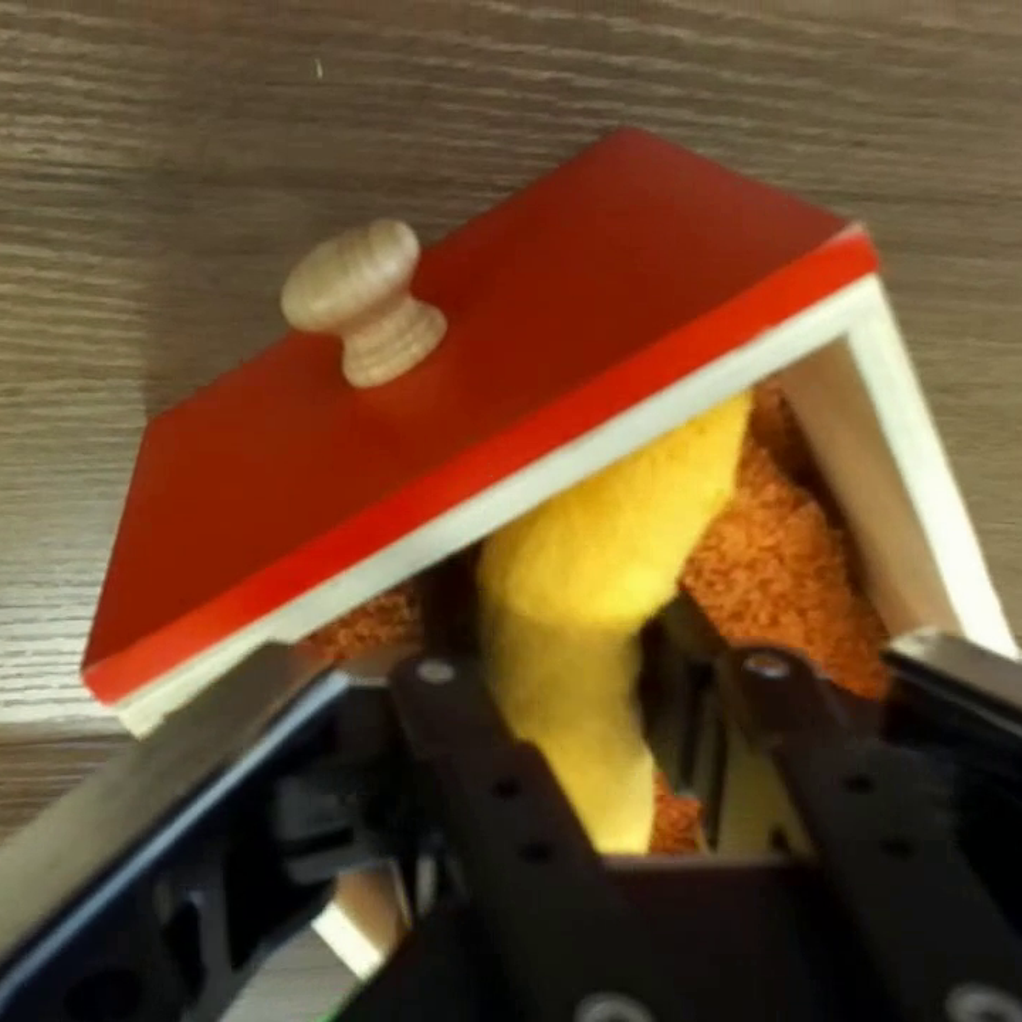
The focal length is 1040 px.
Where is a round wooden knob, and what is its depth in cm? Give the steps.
Pixel: (344, 295)
Opposite edges: (333, 239), (395, 378)
Span in pixels = √((395 − 333)² + (378 − 239)²) = 152 px
Real span ≈ 2.3 cm
Depth = focal length × real span ÷ span in pixels = 1040 × 2.3 ÷ 152 = 15.7 cm
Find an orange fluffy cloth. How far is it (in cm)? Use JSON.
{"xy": [772, 586], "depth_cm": 17.9}
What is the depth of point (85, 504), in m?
0.230
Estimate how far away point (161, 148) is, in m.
0.194
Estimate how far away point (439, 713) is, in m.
0.117
